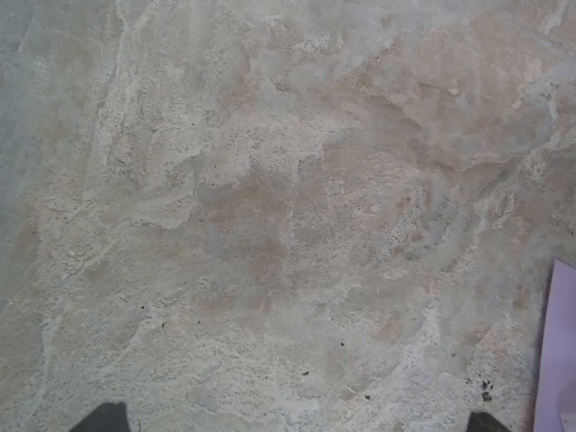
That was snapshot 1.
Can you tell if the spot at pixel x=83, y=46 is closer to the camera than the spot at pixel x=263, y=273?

no

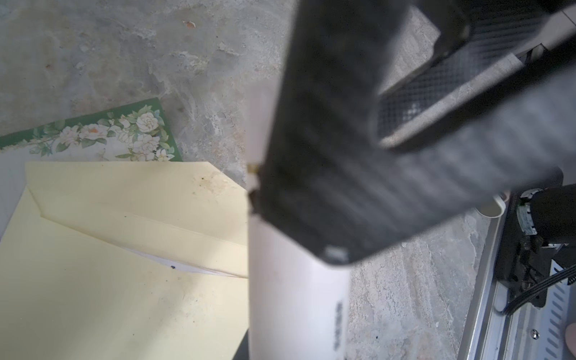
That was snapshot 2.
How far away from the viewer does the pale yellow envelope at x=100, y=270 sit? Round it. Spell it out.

six inches

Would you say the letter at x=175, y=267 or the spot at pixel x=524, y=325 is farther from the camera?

the spot at pixel x=524, y=325

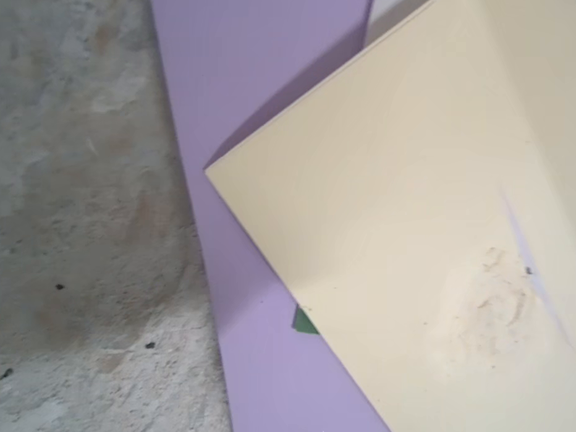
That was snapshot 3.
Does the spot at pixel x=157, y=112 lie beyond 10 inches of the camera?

no

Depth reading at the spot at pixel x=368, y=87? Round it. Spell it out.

five inches

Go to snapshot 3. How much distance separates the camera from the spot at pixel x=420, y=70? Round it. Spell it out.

six inches

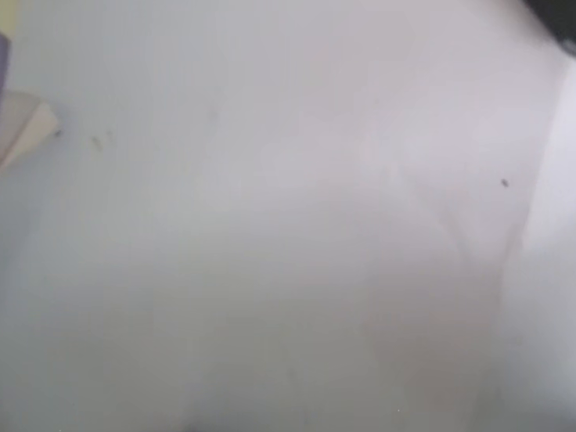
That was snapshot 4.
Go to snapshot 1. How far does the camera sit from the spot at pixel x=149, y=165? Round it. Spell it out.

ten inches

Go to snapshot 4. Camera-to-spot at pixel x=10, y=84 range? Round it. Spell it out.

four inches

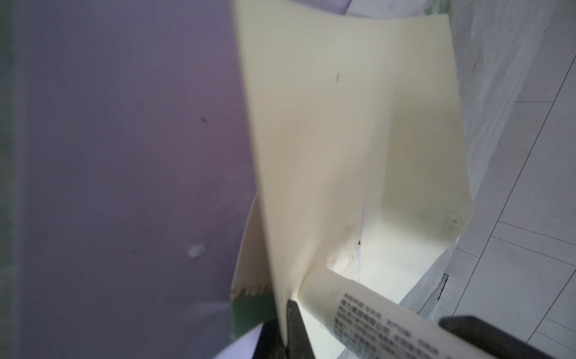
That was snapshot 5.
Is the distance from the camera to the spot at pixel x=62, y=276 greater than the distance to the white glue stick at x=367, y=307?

no

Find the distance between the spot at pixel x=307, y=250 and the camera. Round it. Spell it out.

four inches

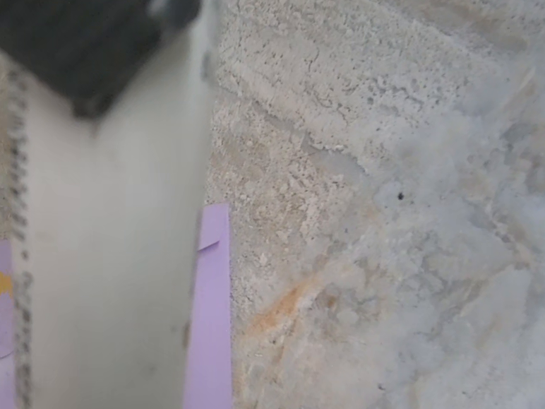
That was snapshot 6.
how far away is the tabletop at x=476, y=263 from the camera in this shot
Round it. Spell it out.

seven inches

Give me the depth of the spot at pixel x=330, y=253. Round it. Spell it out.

seven inches

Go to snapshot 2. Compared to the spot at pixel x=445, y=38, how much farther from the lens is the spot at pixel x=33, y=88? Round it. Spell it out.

five inches

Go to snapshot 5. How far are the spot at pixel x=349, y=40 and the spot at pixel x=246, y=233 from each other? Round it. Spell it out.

three inches

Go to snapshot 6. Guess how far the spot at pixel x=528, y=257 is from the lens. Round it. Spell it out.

seven inches

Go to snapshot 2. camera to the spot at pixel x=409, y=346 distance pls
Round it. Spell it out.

nine inches

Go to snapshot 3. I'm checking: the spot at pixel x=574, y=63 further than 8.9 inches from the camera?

no

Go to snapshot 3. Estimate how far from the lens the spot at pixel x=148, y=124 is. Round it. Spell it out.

five inches

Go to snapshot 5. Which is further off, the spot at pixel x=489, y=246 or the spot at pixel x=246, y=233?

the spot at pixel x=489, y=246

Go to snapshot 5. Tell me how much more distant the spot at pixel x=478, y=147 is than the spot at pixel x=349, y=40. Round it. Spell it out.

nine inches

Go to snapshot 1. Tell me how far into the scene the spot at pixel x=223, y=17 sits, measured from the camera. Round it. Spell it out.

twelve inches

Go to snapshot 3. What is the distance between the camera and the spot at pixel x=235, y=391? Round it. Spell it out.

six inches

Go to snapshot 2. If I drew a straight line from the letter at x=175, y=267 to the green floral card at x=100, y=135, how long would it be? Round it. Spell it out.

four inches

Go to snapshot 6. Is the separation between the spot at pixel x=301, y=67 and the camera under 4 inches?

no

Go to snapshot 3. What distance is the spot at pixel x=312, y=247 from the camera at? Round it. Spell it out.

six inches

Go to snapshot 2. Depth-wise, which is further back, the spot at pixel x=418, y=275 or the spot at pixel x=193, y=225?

the spot at pixel x=418, y=275

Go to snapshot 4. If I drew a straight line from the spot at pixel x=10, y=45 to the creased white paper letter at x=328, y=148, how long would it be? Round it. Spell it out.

two inches

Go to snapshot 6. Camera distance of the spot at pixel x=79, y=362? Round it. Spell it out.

two inches

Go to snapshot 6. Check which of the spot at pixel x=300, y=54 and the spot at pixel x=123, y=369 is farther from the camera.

the spot at pixel x=300, y=54

